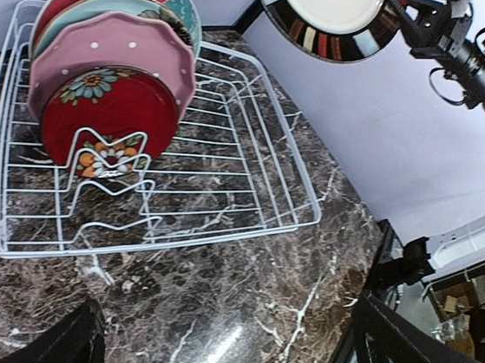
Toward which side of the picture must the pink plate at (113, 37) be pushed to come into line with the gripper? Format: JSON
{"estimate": "right"}
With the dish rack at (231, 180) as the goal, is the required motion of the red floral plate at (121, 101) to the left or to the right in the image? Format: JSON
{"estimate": "right"}
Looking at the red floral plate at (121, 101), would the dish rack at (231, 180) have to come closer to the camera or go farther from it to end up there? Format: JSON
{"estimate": "closer"}
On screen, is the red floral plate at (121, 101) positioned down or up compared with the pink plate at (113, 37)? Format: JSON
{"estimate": "down"}
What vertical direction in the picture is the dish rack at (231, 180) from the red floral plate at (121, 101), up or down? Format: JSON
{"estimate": "down"}
